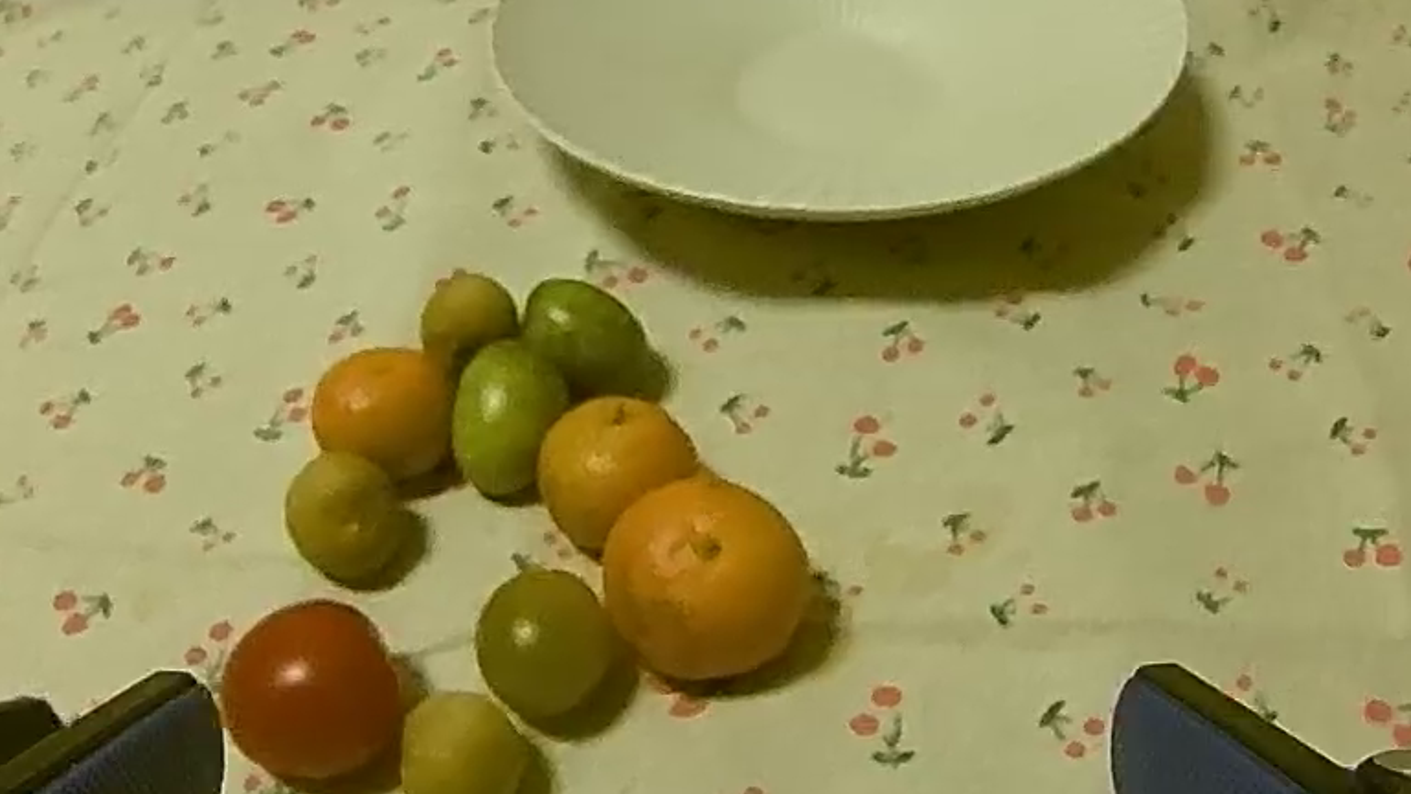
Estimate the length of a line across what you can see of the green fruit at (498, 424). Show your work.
Actual span ≈ 3.4 cm
Edges: (472, 483), (532, 351)
Apparent span = √((532 − 472)² + (483 − 351)²) = 145 px
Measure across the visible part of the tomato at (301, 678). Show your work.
Actual span ≈ 3.5 cm
Edges: (269, 614), (348, 772)
Apparent span = √((348 − 269)² + (772 − 614)²) = 177 px
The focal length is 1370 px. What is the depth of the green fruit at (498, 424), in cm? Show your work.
Distance = focal length × actual span ÷ apparent span = 1370 × 3.4 ÷ 145 = 32.1 cm
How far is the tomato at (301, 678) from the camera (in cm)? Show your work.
Distance = focal length × actual span ÷ apparent span = 1370 × 3.5 ÷ 177 = 27.1 cm
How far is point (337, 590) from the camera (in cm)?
30.4
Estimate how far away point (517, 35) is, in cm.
40.7
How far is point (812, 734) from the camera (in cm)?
26.6
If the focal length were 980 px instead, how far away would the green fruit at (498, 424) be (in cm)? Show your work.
Distance = focal length × actual span ÷ apparent span = 980 × 3.4 ÷ 145 = 23.0 cm
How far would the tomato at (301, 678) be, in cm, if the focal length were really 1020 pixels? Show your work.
Distance = focal length × actual span ÷ apparent span = 1020 × 3.5 ÷ 177 = 20.2 cm
